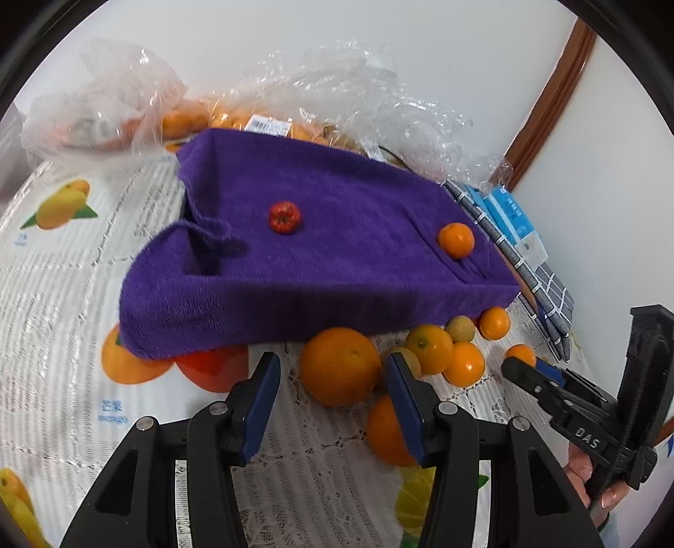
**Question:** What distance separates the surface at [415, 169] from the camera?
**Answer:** 14.7 inches.

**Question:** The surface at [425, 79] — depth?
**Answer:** 13.8 inches.

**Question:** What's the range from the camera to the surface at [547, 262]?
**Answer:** 20.2 inches.

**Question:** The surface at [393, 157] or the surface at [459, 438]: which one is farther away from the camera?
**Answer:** The surface at [393, 157].

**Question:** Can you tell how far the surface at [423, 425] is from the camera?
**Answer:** 2.8 inches.

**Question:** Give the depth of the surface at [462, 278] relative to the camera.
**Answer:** 9.9 inches.

